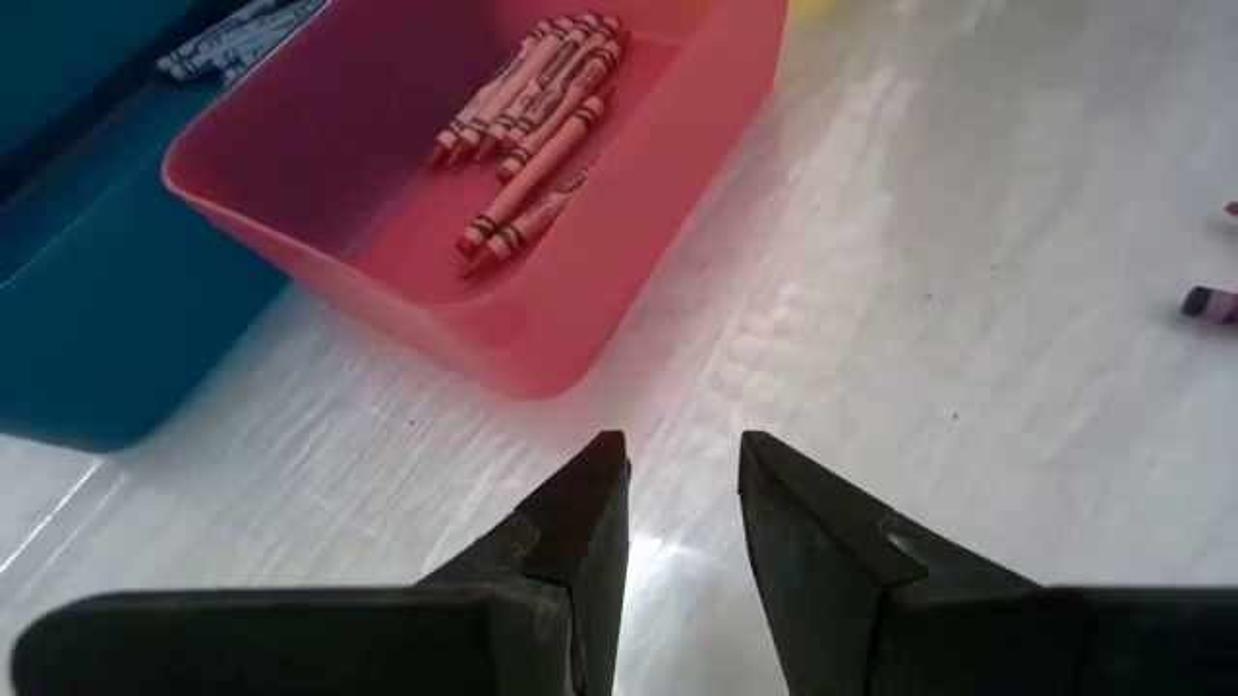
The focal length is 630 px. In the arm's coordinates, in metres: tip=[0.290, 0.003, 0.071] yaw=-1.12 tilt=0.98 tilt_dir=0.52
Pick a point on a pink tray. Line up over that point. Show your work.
Pink tray: at (294, 163)
Going straight down, the gripper lands at: (689, 577)
Error right in the image: about -0.121 m
Error up in the image: about 0.123 m
Image right, in the arm's axes = (cos(yaw), sin(yaw)) = (cos(-1.12), sin(-1.12)) = (0.436, -0.900)
Image up, in the arm's axes = (-sin(yaw), cos(yaw)) = (0.900, 0.436)
Move = error right * image right + error up * image up = -0.121 * (0.436, -0.900) + 0.123 * (0.900, 0.436) = (0.058, 0.163) m
Goal = tip + move = (0.290, 0.003) + (0.058, 0.163) = (0.348, 0.166) m
Length of the move = sqrt(0.058^2 + 0.163^2) = 0.173 m
Already lined up (within 0.02 m)? 0.173 >= 0.02, so no
